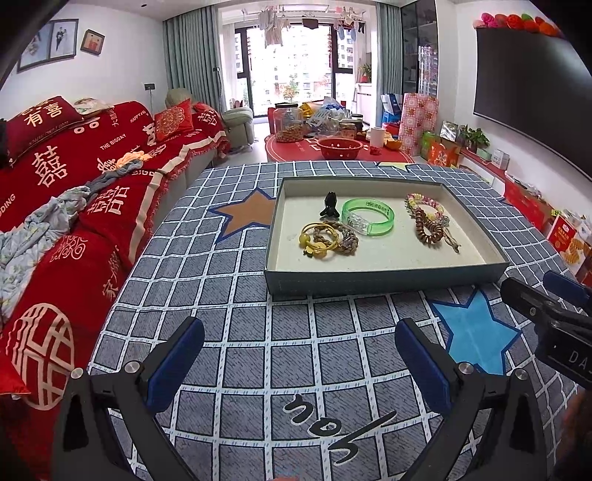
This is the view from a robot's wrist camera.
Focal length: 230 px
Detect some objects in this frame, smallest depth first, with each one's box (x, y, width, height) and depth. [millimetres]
- shallow rectangular tray: [265, 176, 244, 120], 248 mm
- yellow bracelet: [299, 222, 40, 35], 262 mm
- brown coiled hair tie: [413, 207, 31, 37], 276 mm
- green plastic bracelet: [341, 198, 54, 38], 284 mm
- colorful beaded bracelet: [407, 193, 37, 29], 322 mm
- red cushion: [79, 169, 89, 100], 710 mm
- red plastic basket: [317, 137, 46, 23], 760 mm
- white paper cup: [370, 127, 16, 21], 995 mm
- green potted plant: [466, 128, 24, 25], 1585 mm
- red cushion: [155, 99, 39, 43], 1611 mm
- green potted plant: [360, 63, 11, 20], 3167 mm

